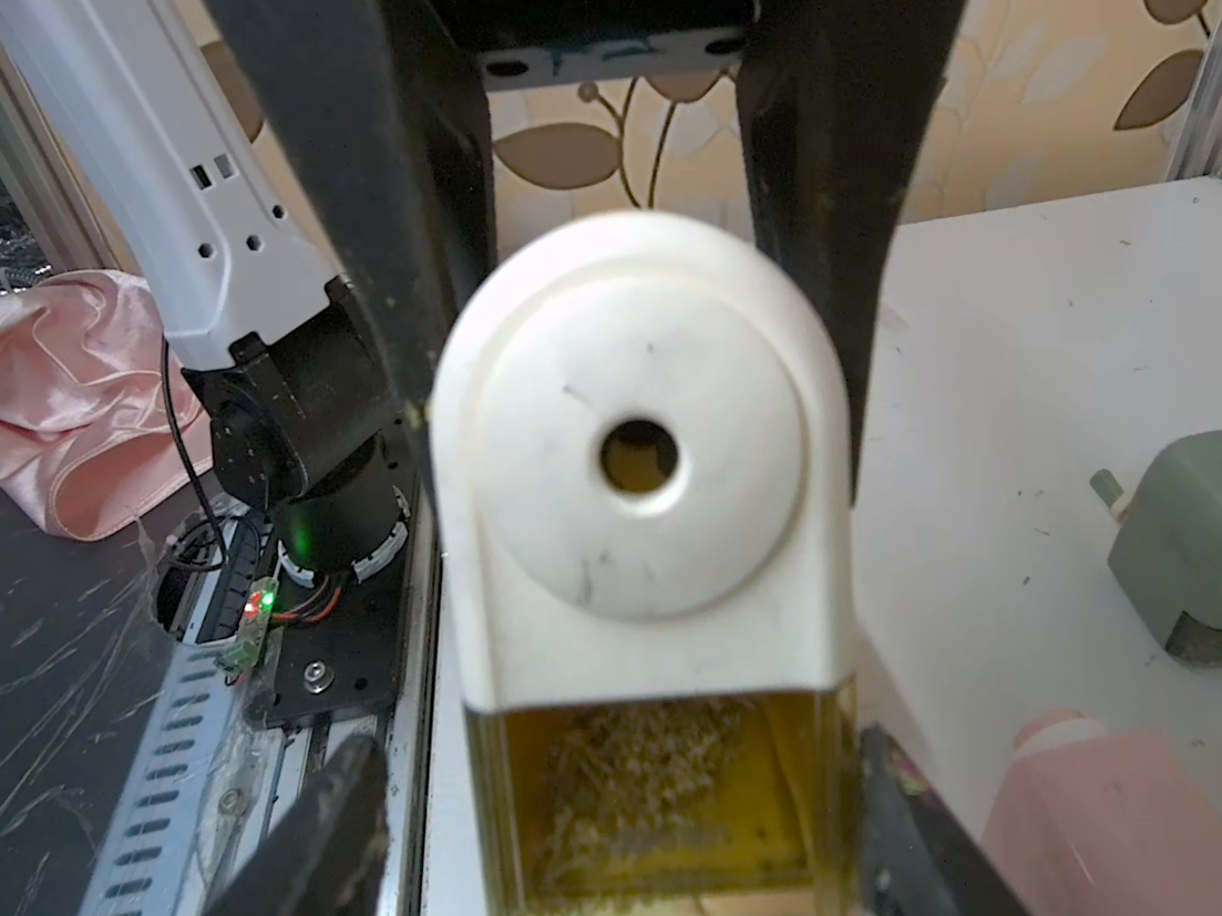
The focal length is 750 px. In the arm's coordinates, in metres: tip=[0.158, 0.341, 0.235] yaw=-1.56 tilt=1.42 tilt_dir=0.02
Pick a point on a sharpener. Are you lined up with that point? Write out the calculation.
Sharpener: pixel (640, 619)
Where the gripper would land if lowered straight down: (624, 786)
Error right in the image ≈ 0.004 m
Error up in the image ≈ 0.004 m
Image right, in the arm's axes = (cos(yaw), sin(yaw)) = (cos(-1.56), sin(-1.56)) = (0.011, -1.000)
Image up, in the arm's axes = (-sin(yaw), cos(yaw)) = (1.000, 0.011)
Move = error right · image right + error up · image up = 0.004 · (0.011, -1.000) + 0.004 · (1.000, 0.011) = (0.004, -0.004) m
New position = tip + move = (0.158, 0.341) + (0.004, -0.004) = (0.162, 0.337) m
Distance to move = √(0.004² + (-0.004)²) = 0.006 m
Lined up (within 0.02 m)? 0.006 < 0.02, so yes
